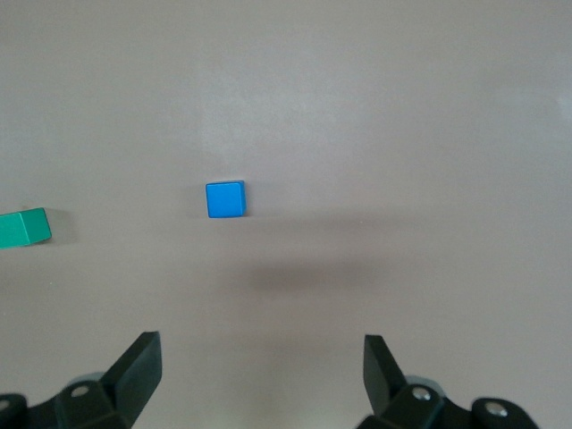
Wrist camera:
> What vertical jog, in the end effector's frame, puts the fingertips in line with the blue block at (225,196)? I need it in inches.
up: 1.9
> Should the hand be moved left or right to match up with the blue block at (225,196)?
left
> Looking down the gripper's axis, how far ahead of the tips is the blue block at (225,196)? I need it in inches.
13.4
